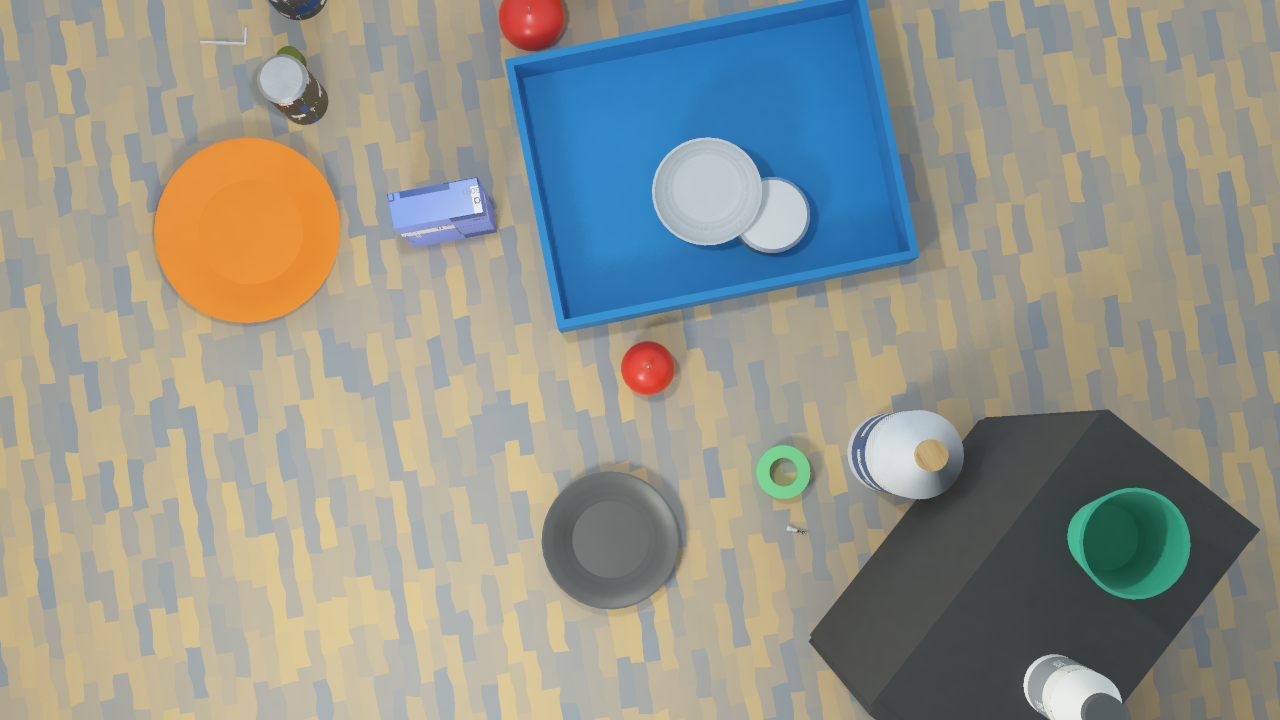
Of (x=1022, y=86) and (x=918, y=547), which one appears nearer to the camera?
(x=918, y=547)

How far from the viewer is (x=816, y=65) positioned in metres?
1.985

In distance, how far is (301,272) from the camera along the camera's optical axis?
196.8 centimetres

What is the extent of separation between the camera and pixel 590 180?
77.93 inches

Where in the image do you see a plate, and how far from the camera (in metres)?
(247,230), 1.976 metres

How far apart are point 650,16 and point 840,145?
0.260 metres

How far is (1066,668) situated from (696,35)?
87.7cm

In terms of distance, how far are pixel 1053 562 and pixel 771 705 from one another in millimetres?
589

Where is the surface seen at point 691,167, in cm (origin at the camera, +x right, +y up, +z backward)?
(5.7, 21.2, -193.2)

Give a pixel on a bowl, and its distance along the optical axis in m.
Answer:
[707,191], 1.940 m

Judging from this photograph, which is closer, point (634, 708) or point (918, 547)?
point (918, 547)

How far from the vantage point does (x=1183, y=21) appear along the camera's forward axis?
78.35 inches

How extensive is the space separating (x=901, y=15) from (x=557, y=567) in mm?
733

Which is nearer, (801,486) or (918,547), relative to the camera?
(918,547)

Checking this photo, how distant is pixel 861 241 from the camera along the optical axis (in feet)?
6.483

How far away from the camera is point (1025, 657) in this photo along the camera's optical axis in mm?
1441

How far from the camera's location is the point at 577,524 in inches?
77.21

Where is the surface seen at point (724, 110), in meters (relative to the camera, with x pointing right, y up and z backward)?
(0.095, 0.282, -1.983)

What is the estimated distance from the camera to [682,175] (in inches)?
76.17
